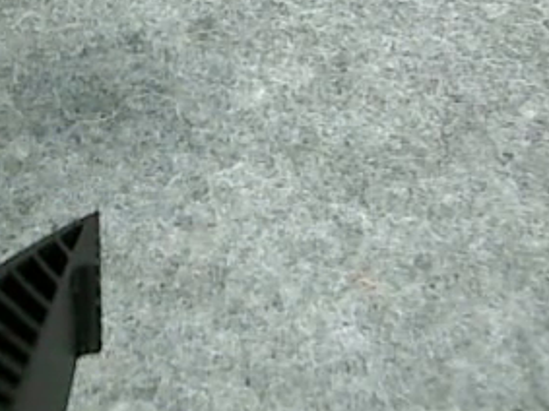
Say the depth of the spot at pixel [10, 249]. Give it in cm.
Looks like 17.1 centimetres.

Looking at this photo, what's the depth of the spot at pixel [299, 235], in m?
It's 0.193 metres away.

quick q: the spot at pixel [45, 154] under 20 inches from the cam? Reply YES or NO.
YES

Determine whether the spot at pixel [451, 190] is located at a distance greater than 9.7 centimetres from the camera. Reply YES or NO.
YES

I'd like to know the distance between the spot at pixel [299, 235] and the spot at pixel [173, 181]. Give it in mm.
Best guess: 30 millimetres.

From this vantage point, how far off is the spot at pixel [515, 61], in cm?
Close to 22.2 centimetres.

